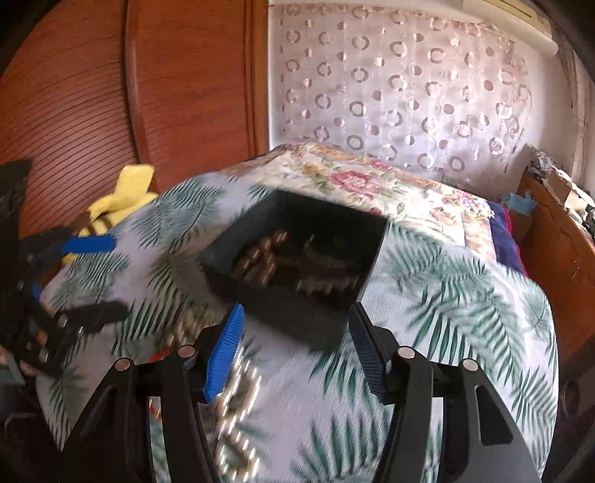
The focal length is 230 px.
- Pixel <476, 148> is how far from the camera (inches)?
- Looks like 50.6 inches.
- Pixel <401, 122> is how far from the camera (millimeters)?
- It's 1535 millimeters away.
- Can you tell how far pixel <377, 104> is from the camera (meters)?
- Pixel <377, 104> sits about 1.539 meters away.
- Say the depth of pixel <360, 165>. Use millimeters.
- Depth: 1215 millimeters.
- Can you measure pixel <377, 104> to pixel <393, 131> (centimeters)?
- Straight line: 27.1 centimeters.
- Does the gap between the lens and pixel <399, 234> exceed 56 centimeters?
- No
